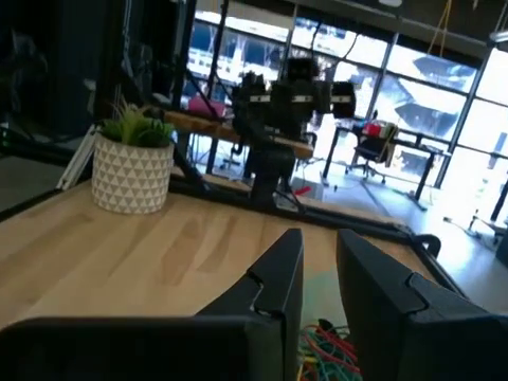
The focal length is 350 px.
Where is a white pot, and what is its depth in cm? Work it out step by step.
Position in the image: (132, 168)
Opposite edges: (125, 213), (134, 147)
Span in the image = √((134 − 125)² + (213 − 147)²) = 67 px
Physical span ≈ 11.8 cm
Depth = focal length × physical span / span in the image = 350 × 11.8 / 67 = 61.6 cm
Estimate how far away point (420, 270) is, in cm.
69.7
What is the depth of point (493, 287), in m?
2.693
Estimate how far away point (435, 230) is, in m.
3.731
